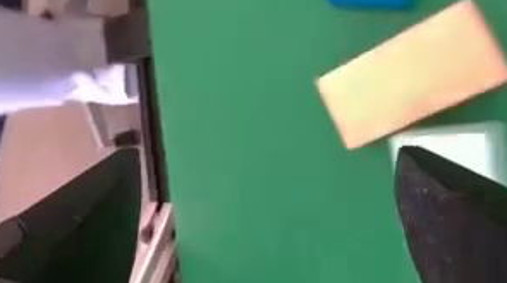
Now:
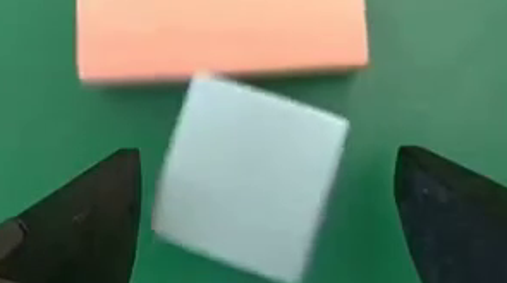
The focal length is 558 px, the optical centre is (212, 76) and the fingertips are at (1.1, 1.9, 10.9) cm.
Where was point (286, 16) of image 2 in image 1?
[449, 68]
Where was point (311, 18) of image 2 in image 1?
[466, 63]
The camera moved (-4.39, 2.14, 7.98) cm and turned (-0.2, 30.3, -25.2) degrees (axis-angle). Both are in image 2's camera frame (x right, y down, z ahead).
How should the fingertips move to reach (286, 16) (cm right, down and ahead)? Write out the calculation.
Match in image 1: (449, 68)
Lens distortion: small
Corrected for the turn = (449, 68) rotated by (0.2, -30.3, 25.2) degrees = (132, 99)
Shift in x = 132 − 286 = -154 px
Pixels from centre = 132 − 212 = -80 px
Depth = (focal length × move right − pixels from centre × move ahead) ÷ shift = (558 × (-4.39) − (-80) × 7.98) ÷ (-154) = (-2449.62 − (-638.4)) ÷ (-154) = -1811.22 ÷ (-154) = 11.8 cm
Right of the camera = (x − centre x) × depth ÷ focal length = (286 − 212) × 11.8 ÷ 558 = 1.6 cm
Down from the camera = (y − centre y) × depth ÷ focal length = (16 − 76) × 11.8 ÷ 558 = -1.3 cm
Offset = (right, down, depth) − fingertips = (1.6, -1.3, 11.8) − (1.1, 1.9, 10.9) = (0.5, -3.2, 0.9) cm
Between the fingers? no
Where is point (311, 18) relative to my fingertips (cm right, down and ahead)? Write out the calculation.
Match in image 1: (466, 63)
Lens distortion: small
Corrected for the turn = (466, 63) rotated by (0.2, -30.3, 25.2) degrees = (147, 101)
Shift in x = 147 − 311 = -164 px
Pixels from centre = 147 − 212 = -65 px
Depth = (focal length × move right − pixels from centre × move ahead) ÷ shift = (558 × (-4.39) − (-65) × 7.98) ÷ (-164) = (-2449.62 − (-518.7)) ÷ (-164) = -1930.92 ÷ (-164) = 11.8 cm
Right of the camera = (x − centre x) × depth ÷ focal length = (311 − 212) × 11.8 ÷ 558 = 2.1 cm
Down from the camera = (y − centre y) × depth ÷ focal length = (18 − 76) × 11.8 ÷ 558 = -1.2 cm
Offset = (right, down, depth) − fingertips = (2.1, -1.2, 11.8) − (1.1, 1.9, 10.9) = (1.0, -3.1, 0.9) cm
Between the fingers? no
